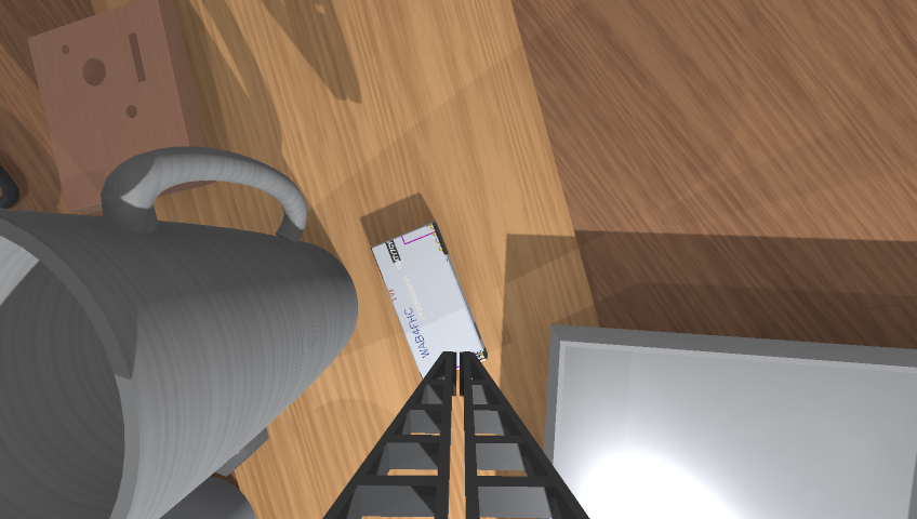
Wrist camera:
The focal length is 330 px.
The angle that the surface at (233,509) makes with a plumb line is 11°.
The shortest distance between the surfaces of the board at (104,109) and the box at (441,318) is 10 cm.
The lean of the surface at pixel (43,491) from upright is 1°.
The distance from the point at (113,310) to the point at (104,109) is 20 cm.
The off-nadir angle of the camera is 8°.
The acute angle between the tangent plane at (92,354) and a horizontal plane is 87°.
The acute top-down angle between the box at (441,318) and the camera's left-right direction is 68°.
